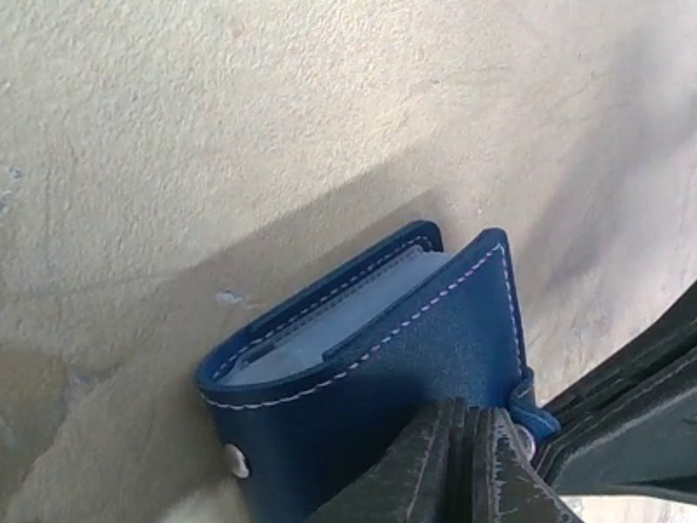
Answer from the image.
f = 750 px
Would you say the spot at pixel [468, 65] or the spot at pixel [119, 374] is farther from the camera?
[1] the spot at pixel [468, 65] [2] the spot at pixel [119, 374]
[1]

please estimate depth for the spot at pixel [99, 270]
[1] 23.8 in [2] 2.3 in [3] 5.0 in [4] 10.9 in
[3]

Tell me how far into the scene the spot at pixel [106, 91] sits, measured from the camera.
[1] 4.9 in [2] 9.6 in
[1]

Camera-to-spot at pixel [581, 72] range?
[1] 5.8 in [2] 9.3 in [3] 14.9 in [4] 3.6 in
[2]

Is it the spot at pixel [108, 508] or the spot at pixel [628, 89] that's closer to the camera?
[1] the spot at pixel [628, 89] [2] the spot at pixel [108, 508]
[2]

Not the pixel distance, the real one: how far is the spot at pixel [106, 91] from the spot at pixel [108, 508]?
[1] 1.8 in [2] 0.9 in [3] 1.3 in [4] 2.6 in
[4]

